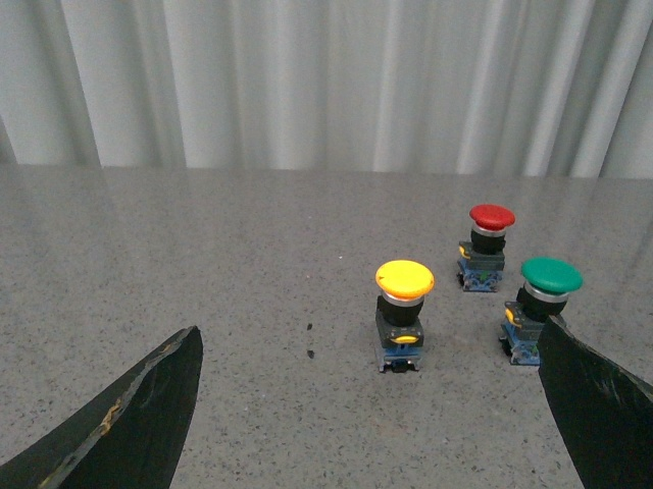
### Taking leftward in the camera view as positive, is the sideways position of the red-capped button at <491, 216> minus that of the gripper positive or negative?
negative

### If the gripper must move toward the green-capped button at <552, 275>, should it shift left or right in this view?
right

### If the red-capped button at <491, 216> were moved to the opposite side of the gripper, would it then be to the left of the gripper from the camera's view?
yes

